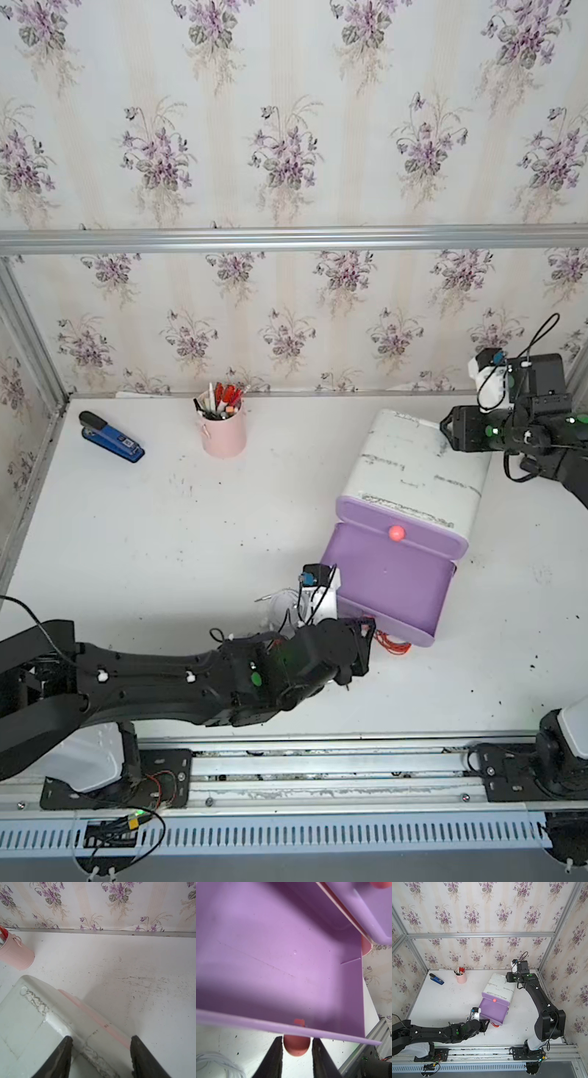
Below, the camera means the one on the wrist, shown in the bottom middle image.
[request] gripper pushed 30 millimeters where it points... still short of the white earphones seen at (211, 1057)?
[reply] nope
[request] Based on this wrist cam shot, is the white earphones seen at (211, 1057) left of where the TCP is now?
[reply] yep
